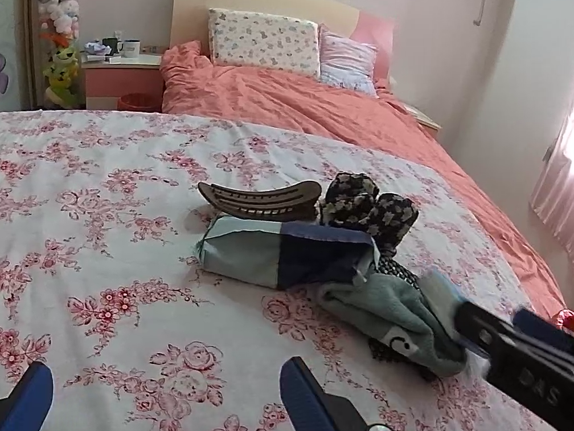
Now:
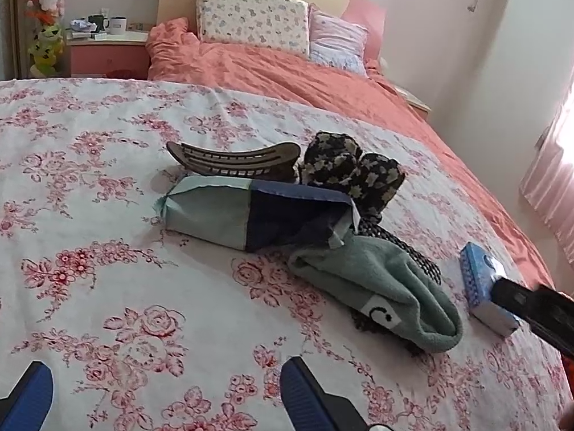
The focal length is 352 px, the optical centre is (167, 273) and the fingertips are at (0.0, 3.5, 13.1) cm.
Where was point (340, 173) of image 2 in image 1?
[359, 212]
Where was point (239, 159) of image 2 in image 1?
[264, 198]
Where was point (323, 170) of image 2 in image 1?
[344, 210]
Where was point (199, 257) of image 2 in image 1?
[232, 295]
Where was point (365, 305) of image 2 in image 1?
[385, 335]
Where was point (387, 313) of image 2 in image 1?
[405, 342]
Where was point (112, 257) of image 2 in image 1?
[153, 297]
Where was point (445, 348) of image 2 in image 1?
[454, 372]
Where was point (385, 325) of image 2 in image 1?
[403, 353]
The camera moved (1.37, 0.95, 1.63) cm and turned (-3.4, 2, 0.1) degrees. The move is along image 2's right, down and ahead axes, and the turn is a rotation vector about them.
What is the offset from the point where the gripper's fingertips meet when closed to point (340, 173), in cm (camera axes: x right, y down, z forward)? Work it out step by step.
Match in image 1: (359, 212)
Lens distortion: too large to triangulate
Estimated depth ~ 19.9 cm
Right of the camera ~ 11.0 cm
Down from the camera ~ -6.4 cm
From the fingertips = (right, down, depth) - fingertips = (11.0, -6.4, 19.9) - (0.0, 3.5, 13.1) = (11.0, -9.9, 6.8) cm
Would the fingertips close on that exact spot? no
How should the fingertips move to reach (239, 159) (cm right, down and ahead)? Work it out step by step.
Match in image 1: (264, 198)
Lens distortion: too large to triangulate
Estimated depth ~ 24.2 cm
Right of the camera ~ 5.2 cm
Down from the camera ~ -8.3 cm
From the fingertips = (right, down, depth) - fingertips = (5.2, -8.3, 24.2) - (0.0, 3.5, 13.1) = (5.2, -11.8, 11.1) cm
Would the fingertips close on that exact spot? no
